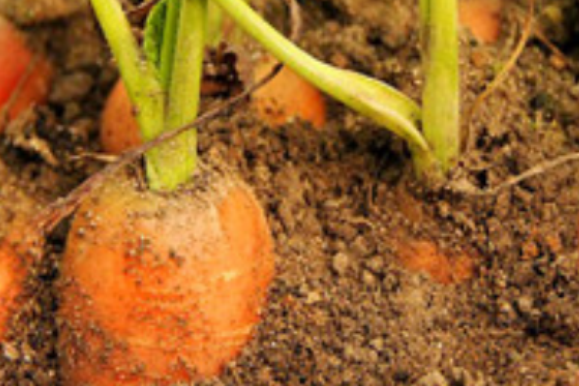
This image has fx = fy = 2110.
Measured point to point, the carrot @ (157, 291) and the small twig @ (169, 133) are three centimetres apart.
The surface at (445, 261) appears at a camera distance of thirty-seven centimetres.
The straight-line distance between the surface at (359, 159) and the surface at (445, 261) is three centimetres.
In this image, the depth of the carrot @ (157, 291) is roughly thirty-six centimetres.
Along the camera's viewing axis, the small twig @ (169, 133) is thirty-six centimetres out.
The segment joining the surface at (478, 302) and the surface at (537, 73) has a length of five centimetres.
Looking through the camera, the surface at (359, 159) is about thirty-nine centimetres away.
